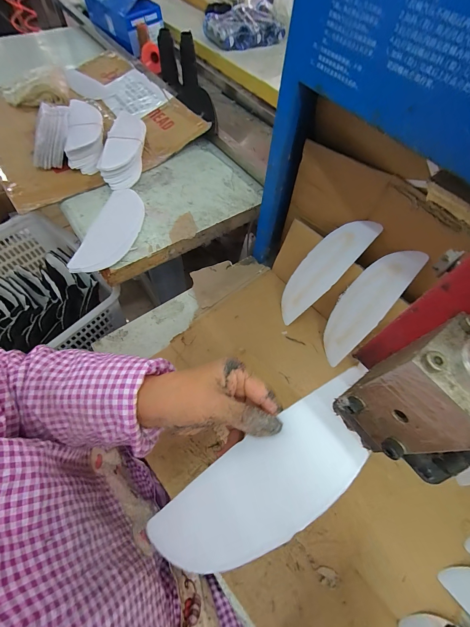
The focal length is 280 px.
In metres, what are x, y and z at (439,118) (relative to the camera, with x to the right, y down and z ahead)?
(0.174, -0.166, 0.238)

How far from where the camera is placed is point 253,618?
33.0 centimetres

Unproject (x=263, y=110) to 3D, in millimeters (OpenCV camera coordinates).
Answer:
(81, -576, 791)

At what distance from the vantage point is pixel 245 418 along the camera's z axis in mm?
229

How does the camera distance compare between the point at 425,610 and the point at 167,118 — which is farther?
the point at 167,118

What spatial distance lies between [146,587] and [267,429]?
0.692 ft

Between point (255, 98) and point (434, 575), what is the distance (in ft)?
3.51

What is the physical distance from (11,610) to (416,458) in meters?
0.25

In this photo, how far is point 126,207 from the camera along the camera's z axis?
59.5 cm

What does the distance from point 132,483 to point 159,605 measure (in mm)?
157

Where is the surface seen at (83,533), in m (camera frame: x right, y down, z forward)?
(-0.137, 0.198, 0.251)

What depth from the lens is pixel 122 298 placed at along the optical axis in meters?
1.41

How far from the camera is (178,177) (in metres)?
0.66

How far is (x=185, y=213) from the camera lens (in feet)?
1.96

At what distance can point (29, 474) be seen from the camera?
0.23 m

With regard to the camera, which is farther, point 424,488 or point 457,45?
point 424,488

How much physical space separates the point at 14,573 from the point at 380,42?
495 millimetres

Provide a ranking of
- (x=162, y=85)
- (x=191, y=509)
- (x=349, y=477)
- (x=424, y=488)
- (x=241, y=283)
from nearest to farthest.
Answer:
1. (x=349, y=477)
2. (x=191, y=509)
3. (x=424, y=488)
4. (x=241, y=283)
5. (x=162, y=85)

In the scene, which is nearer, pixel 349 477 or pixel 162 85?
pixel 349 477

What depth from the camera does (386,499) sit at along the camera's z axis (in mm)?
404

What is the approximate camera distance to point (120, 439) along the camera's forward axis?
0.26 m

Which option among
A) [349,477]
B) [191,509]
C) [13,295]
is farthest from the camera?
[13,295]

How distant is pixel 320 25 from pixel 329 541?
59.7cm
